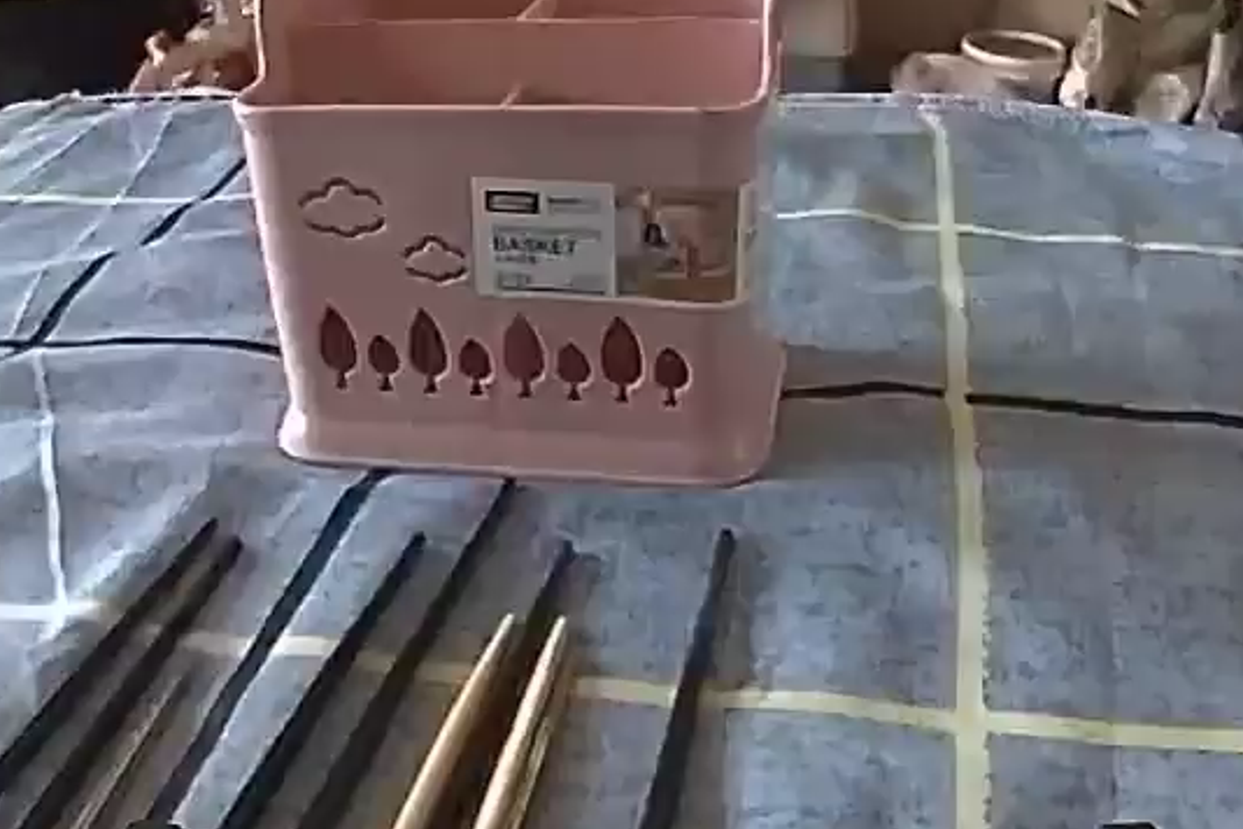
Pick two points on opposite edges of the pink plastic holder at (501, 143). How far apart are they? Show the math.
Real size ≈ 14.0 cm
Edges: (254, 204), (755, 204)
Apparent size = 755 - 254 = 501 px
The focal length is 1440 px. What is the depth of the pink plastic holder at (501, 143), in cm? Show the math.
Depth = focal length × real size / apparent size = 1440 × 14.0 / 501 = 40.2 cm
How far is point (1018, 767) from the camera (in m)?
0.295
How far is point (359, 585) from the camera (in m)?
0.364
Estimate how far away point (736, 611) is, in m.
0.351
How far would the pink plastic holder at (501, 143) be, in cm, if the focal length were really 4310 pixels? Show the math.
Depth = focal length × real size / apparent size = 4310 × 14.0 / 501 = 120.4 cm
